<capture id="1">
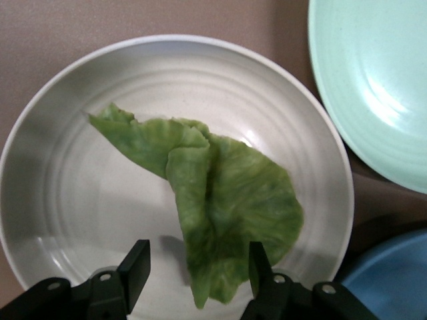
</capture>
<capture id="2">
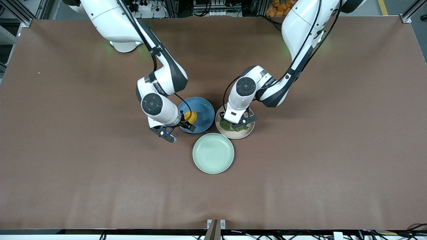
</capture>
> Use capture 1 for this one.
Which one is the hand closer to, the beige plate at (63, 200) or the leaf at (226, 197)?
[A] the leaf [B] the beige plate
[A] the leaf
